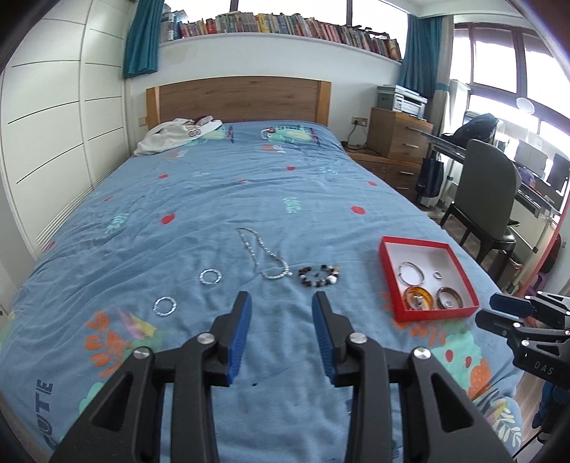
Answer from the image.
From the viewpoint of this photo, the bed seen at (214, 185) is 2 ft away.
For the red box seen at (387, 270) versus pixel (325, 146), the deeper object is pixel (325, 146).
Looking at the wooden headboard seen at (239, 98) and pixel (327, 275), what sits nearer the lens is pixel (327, 275).
The wooden dresser seen at (398, 136) and pixel (258, 355) differ in depth, and the closer of them is pixel (258, 355).
